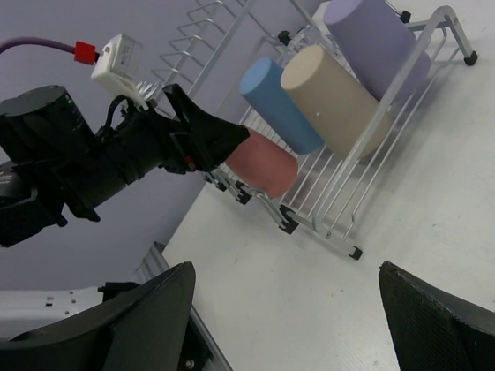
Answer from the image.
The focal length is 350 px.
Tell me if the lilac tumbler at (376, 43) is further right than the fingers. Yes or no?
Yes
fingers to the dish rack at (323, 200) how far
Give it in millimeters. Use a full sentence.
Measured at the fingertips, my distance to the dish rack at (323, 200) is 235 mm.
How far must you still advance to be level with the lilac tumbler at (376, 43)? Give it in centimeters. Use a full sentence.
Along the tool axis, the lilac tumbler at (376, 43) sits beyond the tool tip by 30.9 cm.
